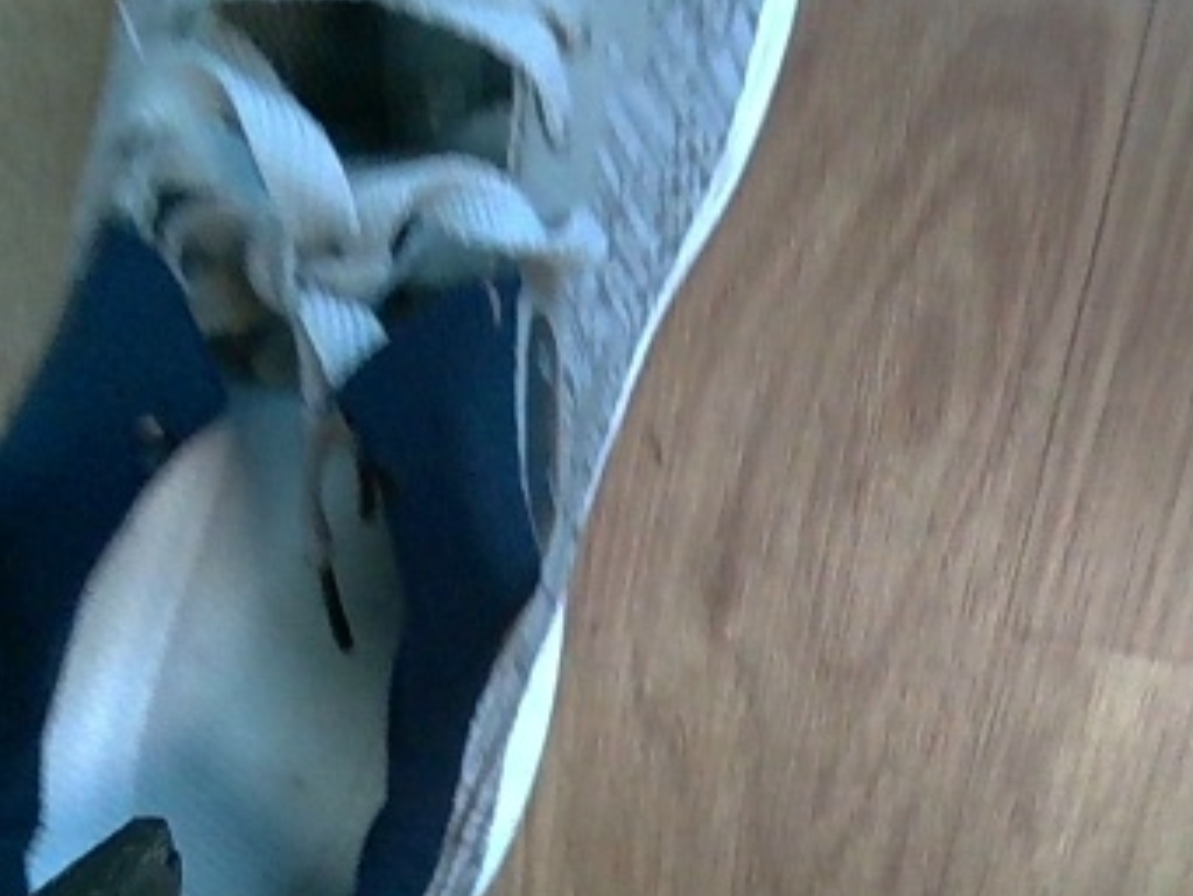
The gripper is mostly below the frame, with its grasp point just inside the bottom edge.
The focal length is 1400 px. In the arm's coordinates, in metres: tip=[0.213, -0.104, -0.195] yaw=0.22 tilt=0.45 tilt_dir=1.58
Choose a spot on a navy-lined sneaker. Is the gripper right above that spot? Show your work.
Navy-lined sneaker: pixel (404, 229)
Spot straight below the gripper: (600, 610)
Offset right in the image ≈ -0.028 m
Offset up in the image ≈ 0.051 m
Image right, in the arm's axes = (cos(yaw), sin(yaw)) = (cos(0.22), sin(0.22)) = (0.976, 0.218)
Image up, in the arm's axes = (-sin(yaw), cos(yaw)) = (-0.218, 0.976)
Move = offset right × image right + offset up × image up = -0.028 × (0.976, 0.218) + 0.051 × (-0.218, 0.976) = (-0.038, 0.044) m
Target = tip + move = (0.213, -0.104) + (-0.038, 0.044) = (0.175, -0.060) m
Distance to move = √((-0.038)² + 0.044²) = 0.058 m
Lined up (within 0.02 m)? 0.058 ≥ 0.02, so no
